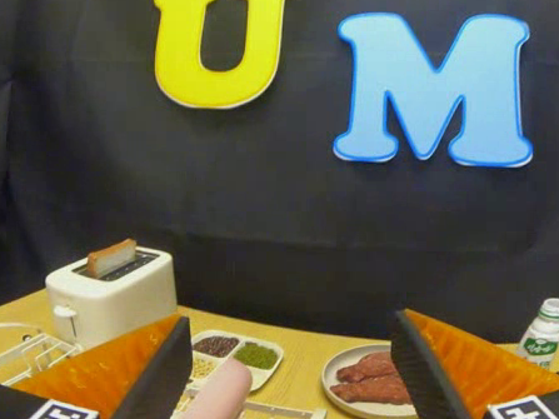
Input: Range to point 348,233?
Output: Looks like 0.735 m.
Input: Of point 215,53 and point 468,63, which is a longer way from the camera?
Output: Probably point 215,53.
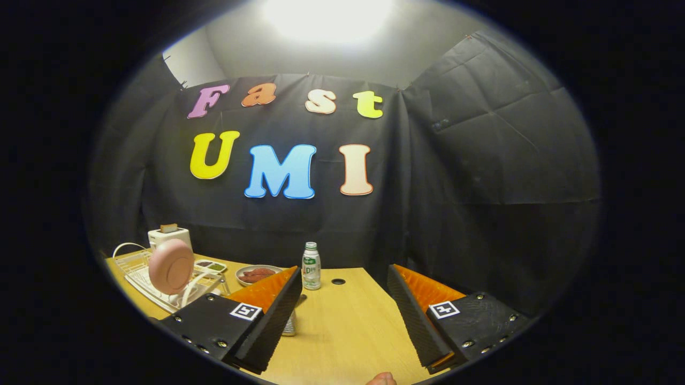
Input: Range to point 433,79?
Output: Looks like 0.691 m.
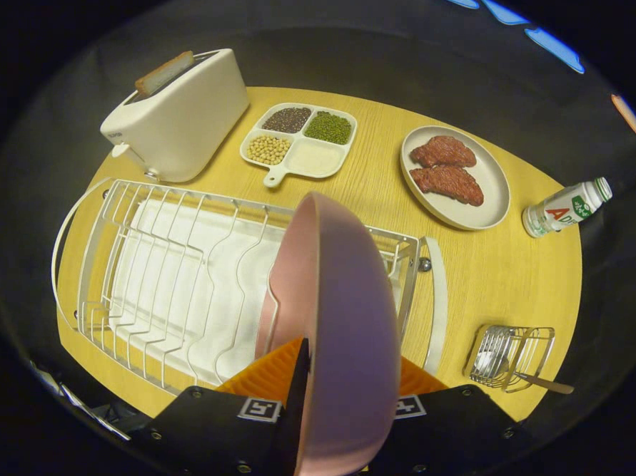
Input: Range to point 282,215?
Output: Looks like 0.288 m.
